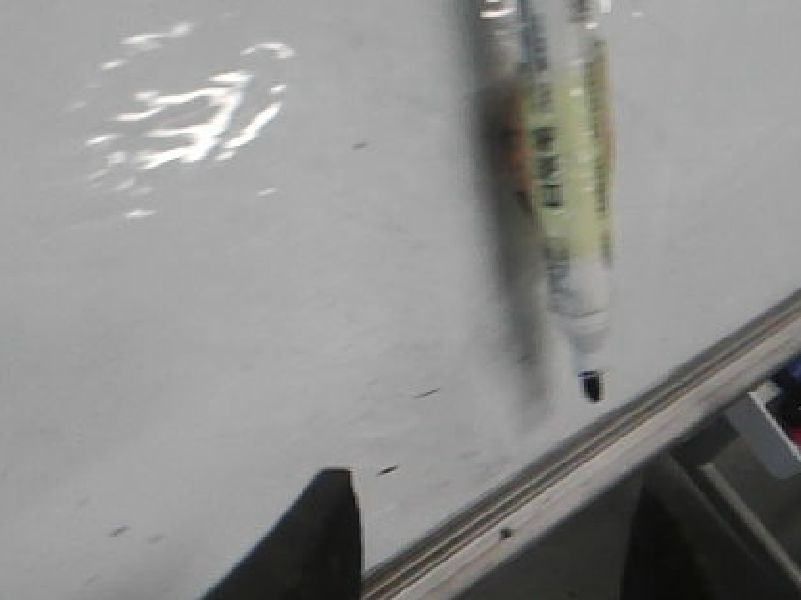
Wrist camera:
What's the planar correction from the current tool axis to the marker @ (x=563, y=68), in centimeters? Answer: right by 1.5, up by 4.1
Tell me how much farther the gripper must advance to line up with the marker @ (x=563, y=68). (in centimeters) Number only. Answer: 10.7
